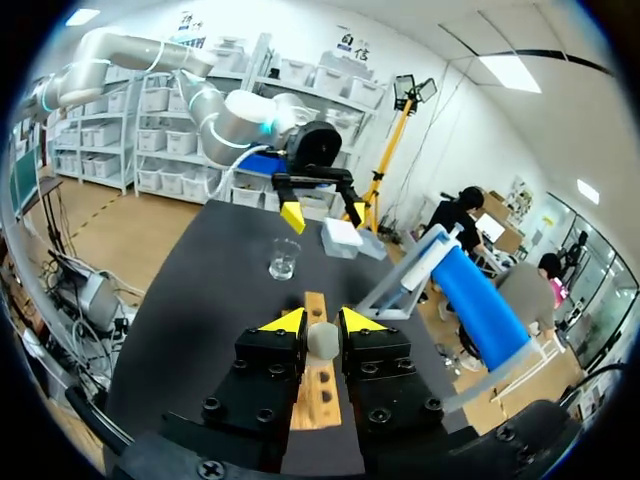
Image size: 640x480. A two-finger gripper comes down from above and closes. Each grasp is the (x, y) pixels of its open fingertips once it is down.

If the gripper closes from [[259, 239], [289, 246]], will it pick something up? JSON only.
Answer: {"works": false, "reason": "misses"}

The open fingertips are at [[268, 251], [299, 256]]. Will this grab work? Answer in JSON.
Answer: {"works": true}

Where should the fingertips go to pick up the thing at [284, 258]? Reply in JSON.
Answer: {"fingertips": [[266, 253], [300, 262]]}

